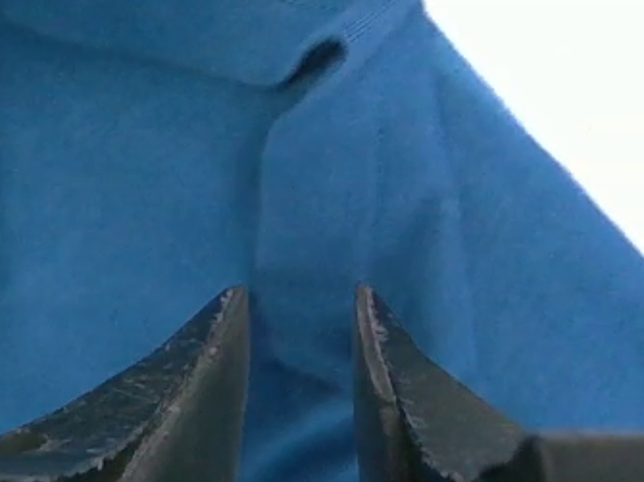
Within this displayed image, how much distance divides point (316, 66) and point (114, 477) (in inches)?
4.20

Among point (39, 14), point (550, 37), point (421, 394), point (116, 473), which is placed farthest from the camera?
point (550, 37)

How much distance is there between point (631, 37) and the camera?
0.553 ft

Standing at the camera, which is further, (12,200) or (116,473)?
(12,200)

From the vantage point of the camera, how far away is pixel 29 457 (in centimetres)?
6.9

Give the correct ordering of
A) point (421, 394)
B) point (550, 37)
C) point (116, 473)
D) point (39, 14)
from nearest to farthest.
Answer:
point (116, 473)
point (421, 394)
point (39, 14)
point (550, 37)

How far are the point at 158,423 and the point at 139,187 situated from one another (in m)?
0.080

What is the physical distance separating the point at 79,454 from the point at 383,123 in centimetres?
10.3

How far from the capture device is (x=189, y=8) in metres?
0.149

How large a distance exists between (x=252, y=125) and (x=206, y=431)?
2.81 inches

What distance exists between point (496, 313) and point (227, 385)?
7.2 centimetres

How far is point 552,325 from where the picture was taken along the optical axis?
17.1cm

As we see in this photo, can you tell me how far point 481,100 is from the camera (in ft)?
0.537

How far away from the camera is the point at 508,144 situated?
16.5 centimetres

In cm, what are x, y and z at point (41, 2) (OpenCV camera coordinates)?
(-5.5, -4.7, 14.6)

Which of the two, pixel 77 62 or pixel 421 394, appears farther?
pixel 77 62

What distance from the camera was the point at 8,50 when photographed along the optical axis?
5.88 inches

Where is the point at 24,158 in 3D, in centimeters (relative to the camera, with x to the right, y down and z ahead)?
(-6.0, -1.7, 15.2)

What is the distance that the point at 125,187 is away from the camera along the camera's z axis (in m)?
0.154

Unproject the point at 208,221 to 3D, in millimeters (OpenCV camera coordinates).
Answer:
(-23, -4, 156)

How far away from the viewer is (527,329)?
0.171 metres

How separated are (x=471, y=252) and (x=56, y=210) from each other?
88 mm

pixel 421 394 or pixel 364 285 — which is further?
pixel 364 285
